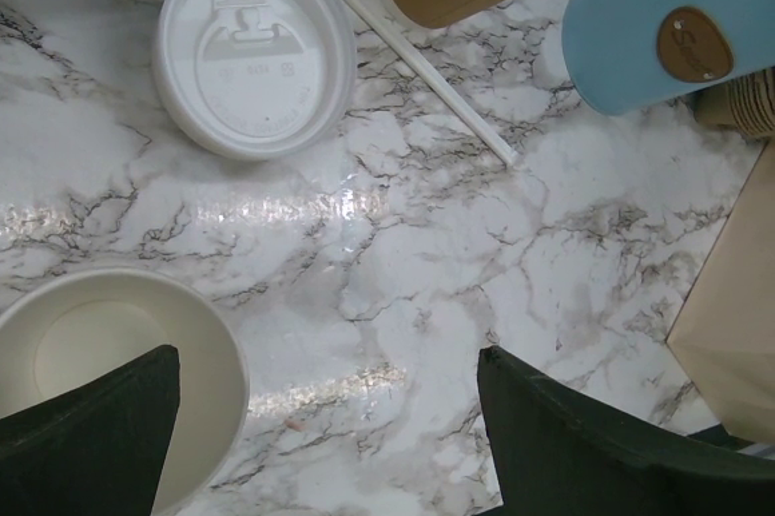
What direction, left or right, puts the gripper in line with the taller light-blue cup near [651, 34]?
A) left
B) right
B
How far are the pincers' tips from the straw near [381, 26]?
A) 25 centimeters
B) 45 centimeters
A
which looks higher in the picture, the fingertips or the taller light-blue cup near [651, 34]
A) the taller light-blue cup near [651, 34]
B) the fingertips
A
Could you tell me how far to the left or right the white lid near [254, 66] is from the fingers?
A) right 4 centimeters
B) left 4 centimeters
B
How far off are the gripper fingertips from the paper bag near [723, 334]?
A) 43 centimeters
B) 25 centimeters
A
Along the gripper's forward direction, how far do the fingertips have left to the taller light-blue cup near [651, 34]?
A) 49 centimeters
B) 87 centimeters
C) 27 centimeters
C
